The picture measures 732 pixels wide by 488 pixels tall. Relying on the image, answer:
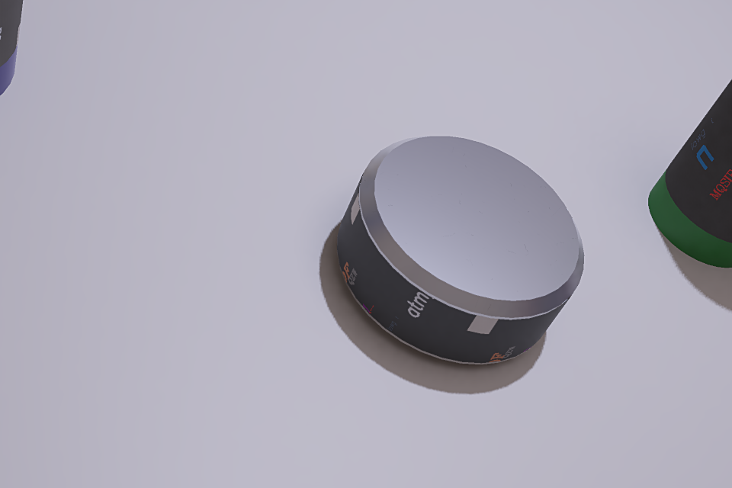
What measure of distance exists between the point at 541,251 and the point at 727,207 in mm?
106

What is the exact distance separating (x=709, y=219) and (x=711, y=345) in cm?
5.3

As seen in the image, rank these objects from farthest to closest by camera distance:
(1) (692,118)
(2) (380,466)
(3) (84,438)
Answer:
(1) (692,118) → (2) (380,466) → (3) (84,438)

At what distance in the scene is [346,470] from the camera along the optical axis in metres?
0.334

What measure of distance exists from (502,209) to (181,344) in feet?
0.401

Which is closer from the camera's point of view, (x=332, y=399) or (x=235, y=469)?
(x=235, y=469)

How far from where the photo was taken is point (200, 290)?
1.190 ft

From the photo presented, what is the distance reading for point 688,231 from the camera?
0.452 metres

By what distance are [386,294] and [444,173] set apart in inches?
2.10

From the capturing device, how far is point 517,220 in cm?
38.3

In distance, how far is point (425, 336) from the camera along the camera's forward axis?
36.5 cm

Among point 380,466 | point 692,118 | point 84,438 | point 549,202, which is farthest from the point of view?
point 692,118

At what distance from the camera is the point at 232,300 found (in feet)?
1.194

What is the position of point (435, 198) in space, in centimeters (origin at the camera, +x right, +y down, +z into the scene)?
(2.4, -1.6, 37.7)

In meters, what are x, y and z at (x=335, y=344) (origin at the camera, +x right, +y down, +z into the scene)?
(-0.010, 0.034, 0.366)

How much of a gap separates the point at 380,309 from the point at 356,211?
0.114 ft

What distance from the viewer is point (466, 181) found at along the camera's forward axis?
15.29 inches

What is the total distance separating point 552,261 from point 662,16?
0.268 m

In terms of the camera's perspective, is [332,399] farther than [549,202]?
No

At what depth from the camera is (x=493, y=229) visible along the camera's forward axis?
37.6 cm

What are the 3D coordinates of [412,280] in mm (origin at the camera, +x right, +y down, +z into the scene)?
(15, 12, 352)

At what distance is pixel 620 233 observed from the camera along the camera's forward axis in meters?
0.453

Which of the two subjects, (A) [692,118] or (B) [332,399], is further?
(A) [692,118]
